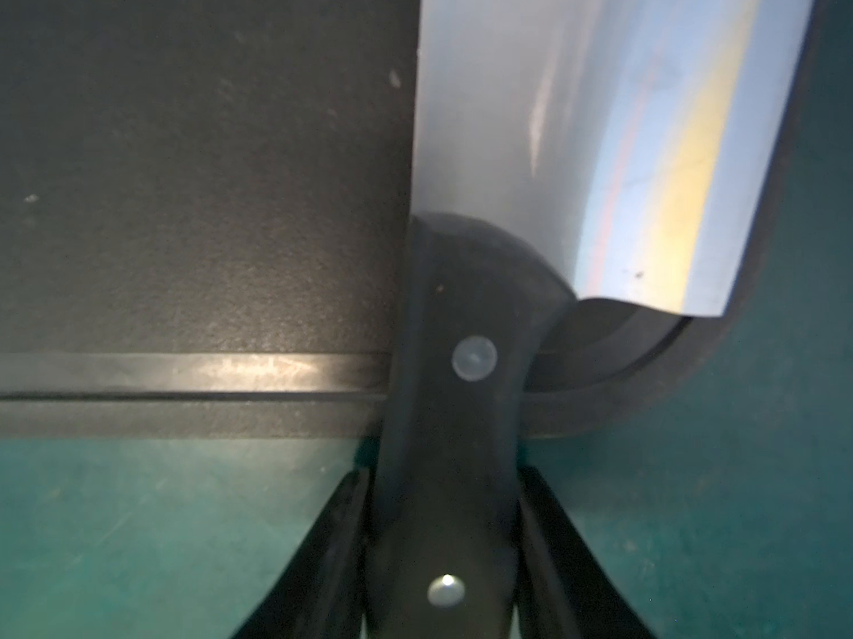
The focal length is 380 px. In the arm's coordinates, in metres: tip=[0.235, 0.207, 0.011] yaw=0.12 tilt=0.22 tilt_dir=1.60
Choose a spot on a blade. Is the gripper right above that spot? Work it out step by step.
Blade: pixel (646, 100)
Spot straight below the gripper: (445, 512)
Gap right in the picture ≈ 0.034 m
Gap up in the picture ≈ 0.088 m
Picture right, in the arm's axes = (cos(yaw), sin(yaw)) = (cos(0.12), sin(0.12)) = (0.993, 0.120)
Picture up, in the arm's axes = (-sin(yaw), cos(yaw)) = (-0.120, 0.993)
Move = gap right × picture right + gap up × picture up = 0.034 × (0.993, 0.120) + 0.088 × (-0.120, 0.993) = (0.023, 0.091) m
Target = tip + move = (0.235, 0.207) + (0.023, 0.091) = (0.258, 0.298) m
Distance to move = √(0.023² + 0.091²) = 0.094 m
Lined up (within 0.02 m)? 0.094 ≥ 0.02, so no
